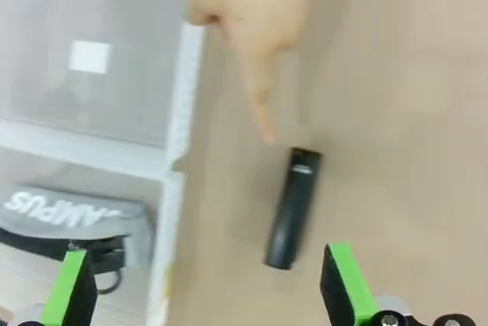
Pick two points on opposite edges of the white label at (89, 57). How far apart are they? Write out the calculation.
Real size ≈ 3.5 cm
Opposite edges: (88, 71), (91, 42)
Size in the image = √((91 - 88)² + (71 - 42)²) = 29 px
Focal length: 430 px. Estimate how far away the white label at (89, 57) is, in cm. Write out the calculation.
Depth = focal length · real size / size in the image = 430 · 3.5 / 29 = 51.9 cm
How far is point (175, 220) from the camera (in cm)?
44.5
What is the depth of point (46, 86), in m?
0.51
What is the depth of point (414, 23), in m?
0.38
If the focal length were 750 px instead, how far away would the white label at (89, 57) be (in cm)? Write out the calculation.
Depth = focal length · real size / size in the image = 750 · 3.5 / 29 = 90.5 cm
